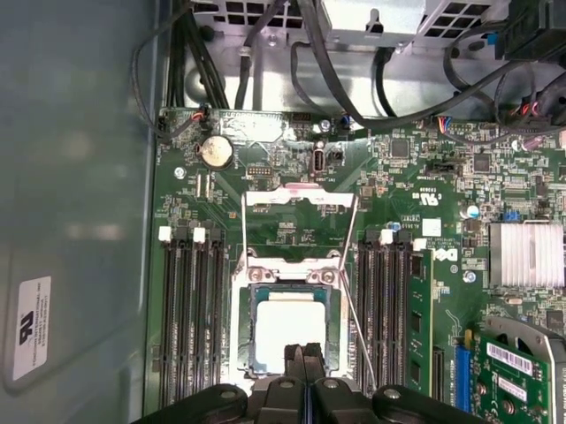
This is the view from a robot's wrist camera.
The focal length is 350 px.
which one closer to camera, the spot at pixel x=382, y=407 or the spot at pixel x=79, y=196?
the spot at pixel x=382, y=407
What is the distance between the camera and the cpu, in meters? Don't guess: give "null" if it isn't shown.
about 0.220 m
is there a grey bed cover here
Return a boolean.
false
